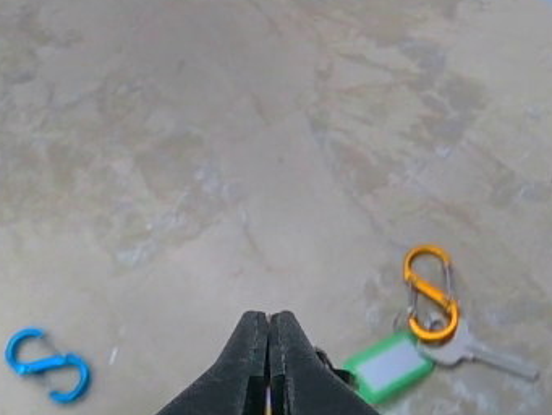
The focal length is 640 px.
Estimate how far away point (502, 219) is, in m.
0.316
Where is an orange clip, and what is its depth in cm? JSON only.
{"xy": [444, 300], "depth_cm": 29.3}
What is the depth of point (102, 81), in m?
0.412
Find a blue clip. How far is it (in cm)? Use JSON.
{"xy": [65, 360], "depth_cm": 31.4}
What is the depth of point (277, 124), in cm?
37.0
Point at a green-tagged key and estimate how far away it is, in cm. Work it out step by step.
Pixel: (389, 365)
Opposite edges: (377, 344), (402, 389)
Apparent span = sqrt((402 - 377)^2 + (389 - 344)^2) = 51 px
Actual span: about 2.3 cm
Depth = focal length * actual span / apparent span = 640 * 2.3 / 51 = 28.9 cm
